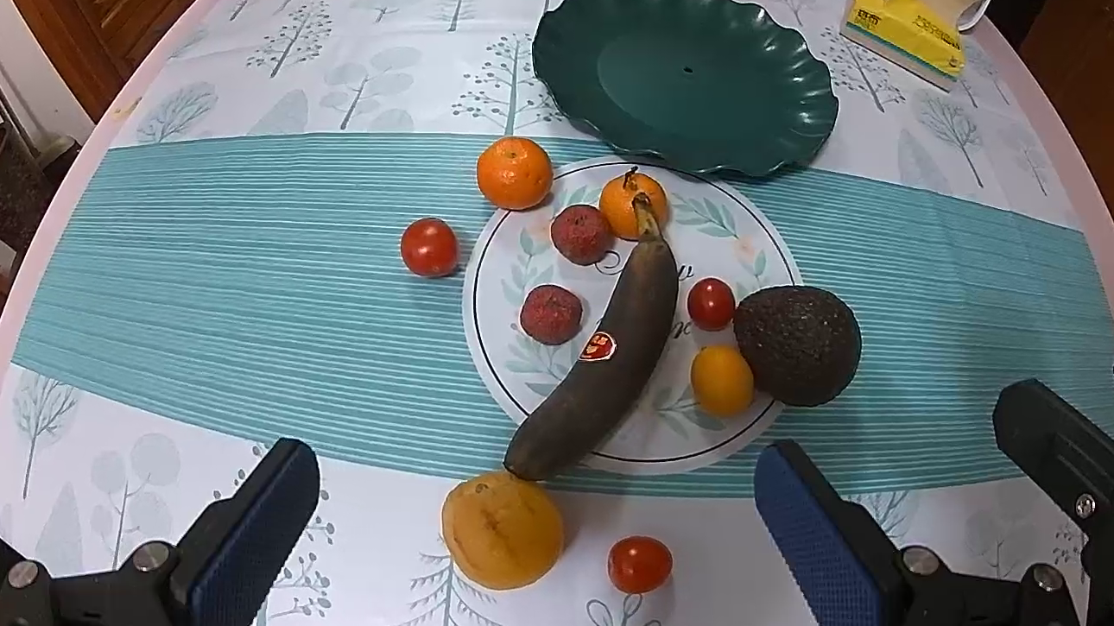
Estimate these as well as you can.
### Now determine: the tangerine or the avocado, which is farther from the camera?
tangerine

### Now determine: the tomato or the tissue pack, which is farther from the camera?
tissue pack

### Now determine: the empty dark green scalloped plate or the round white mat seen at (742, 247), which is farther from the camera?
empty dark green scalloped plate

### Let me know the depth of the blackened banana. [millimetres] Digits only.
241

